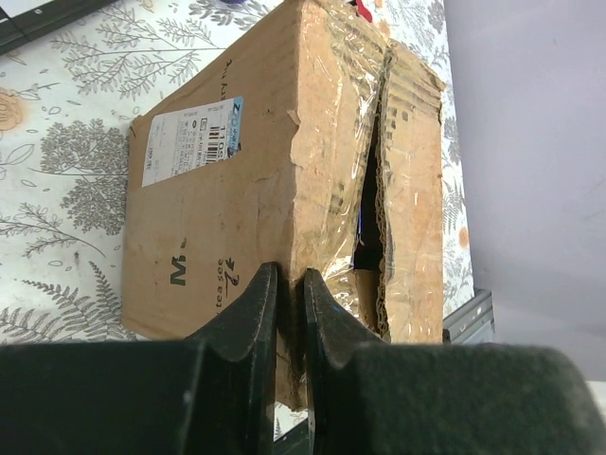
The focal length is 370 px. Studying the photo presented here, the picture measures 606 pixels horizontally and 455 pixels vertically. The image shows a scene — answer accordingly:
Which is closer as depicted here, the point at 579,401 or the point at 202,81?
the point at 579,401

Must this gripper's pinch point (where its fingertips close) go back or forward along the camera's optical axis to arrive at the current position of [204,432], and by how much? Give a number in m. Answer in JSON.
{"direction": "back", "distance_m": 0.107}

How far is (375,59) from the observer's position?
0.17 m

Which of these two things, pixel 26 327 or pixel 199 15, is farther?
pixel 199 15

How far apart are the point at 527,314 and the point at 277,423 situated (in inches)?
22.42

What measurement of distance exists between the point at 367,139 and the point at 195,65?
0.806 ft

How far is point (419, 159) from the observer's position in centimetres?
19.0

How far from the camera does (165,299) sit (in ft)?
0.72

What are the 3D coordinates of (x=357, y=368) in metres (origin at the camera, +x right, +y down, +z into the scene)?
(0.006, 0.014, 0.039)

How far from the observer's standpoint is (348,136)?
0.16 m

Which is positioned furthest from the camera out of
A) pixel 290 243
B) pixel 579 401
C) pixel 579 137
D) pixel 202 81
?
pixel 579 137

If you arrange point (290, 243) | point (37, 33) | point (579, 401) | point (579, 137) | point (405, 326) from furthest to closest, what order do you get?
point (579, 137)
point (37, 33)
point (405, 326)
point (290, 243)
point (579, 401)

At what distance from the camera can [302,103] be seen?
0.14 meters

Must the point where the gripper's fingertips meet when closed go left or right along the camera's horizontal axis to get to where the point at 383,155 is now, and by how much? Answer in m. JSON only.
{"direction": "right", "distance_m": 0.041}

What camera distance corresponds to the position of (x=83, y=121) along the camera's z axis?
0.28 meters

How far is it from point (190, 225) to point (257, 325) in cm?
12.1

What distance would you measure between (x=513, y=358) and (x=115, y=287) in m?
0.31

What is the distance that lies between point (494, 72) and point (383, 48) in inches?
24.75

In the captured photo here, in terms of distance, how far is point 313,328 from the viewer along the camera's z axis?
0.09m

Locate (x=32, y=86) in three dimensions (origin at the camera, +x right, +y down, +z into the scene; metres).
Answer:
(-0.187, -0.102, 0.260)

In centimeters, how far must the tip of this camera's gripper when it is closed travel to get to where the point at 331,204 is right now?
3.3

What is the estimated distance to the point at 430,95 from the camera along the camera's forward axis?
7.83 inches

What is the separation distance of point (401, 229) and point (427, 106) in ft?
0.24

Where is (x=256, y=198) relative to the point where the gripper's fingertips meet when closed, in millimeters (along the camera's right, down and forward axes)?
(-15, -31, 0)

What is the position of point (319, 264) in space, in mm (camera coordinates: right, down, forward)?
(9, 13, 143)

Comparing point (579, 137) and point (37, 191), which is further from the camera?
point (579, 137)

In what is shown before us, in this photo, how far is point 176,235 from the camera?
21.0cm
